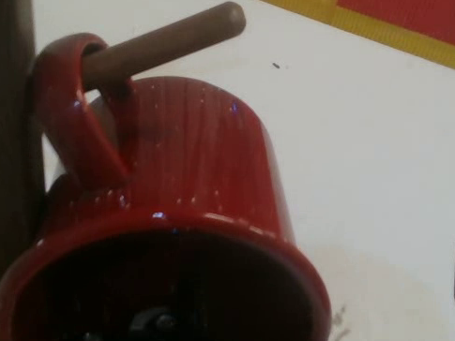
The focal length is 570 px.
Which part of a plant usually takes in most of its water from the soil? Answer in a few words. The roots
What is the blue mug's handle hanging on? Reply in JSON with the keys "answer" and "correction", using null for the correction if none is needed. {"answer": "a brown peg", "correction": "the mug is red, not blue"}
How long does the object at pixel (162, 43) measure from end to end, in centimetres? Probably 4.8 centimeters.
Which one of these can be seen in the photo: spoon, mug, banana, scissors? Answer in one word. Mug
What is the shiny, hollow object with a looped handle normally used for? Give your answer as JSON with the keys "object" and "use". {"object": "mug", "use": "holding drinks such as coffee or tea"}
